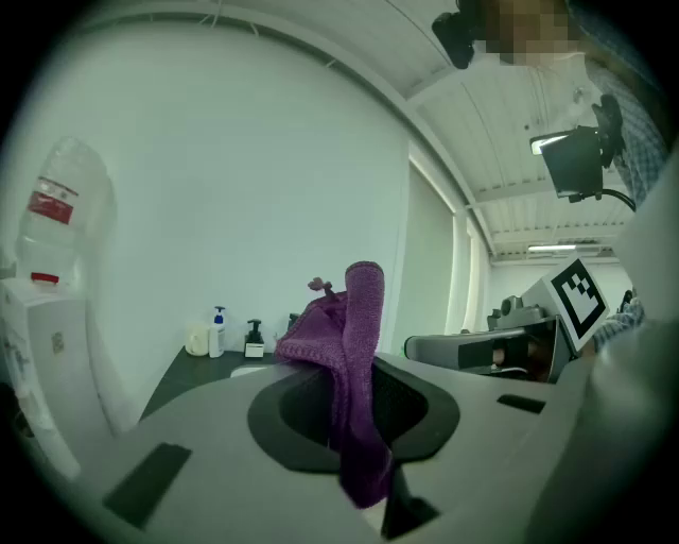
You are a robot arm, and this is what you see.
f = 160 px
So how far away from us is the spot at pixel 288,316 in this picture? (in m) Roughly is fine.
About 0.67 metres.
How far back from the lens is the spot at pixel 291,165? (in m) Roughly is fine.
About 0.65 metres.
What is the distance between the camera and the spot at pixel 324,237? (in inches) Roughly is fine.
About 30 inches.
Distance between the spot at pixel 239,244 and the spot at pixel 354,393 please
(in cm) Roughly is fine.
About 64 centimetres.
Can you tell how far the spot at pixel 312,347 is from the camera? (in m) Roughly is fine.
About 0.09 metres.
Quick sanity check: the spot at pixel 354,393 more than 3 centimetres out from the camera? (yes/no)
Yes.
